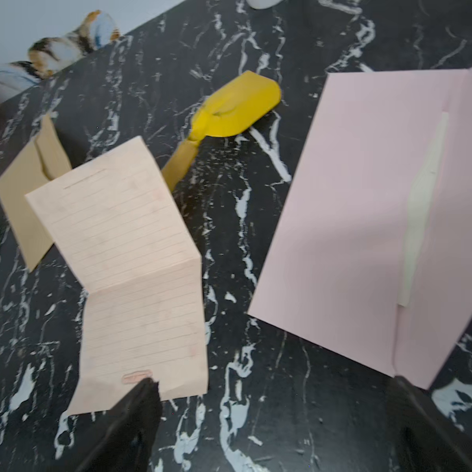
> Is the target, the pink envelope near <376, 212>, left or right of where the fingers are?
right
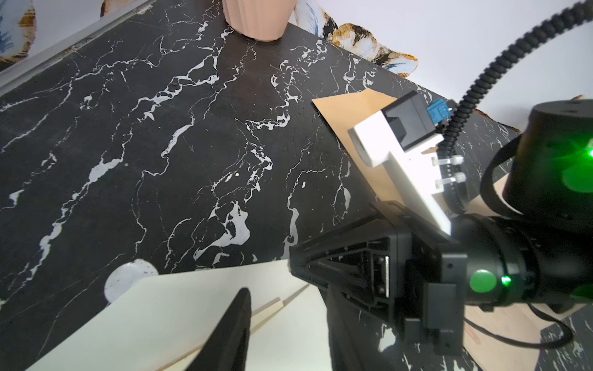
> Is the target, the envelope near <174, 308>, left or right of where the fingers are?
left
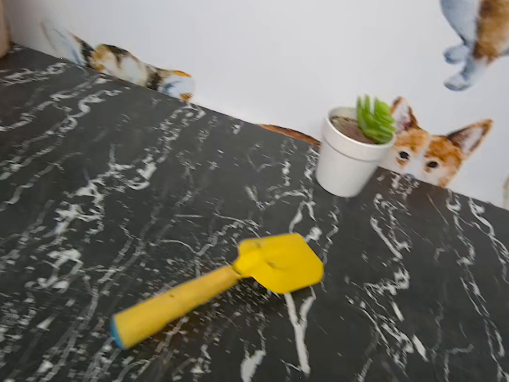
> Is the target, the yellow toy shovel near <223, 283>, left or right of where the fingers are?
left
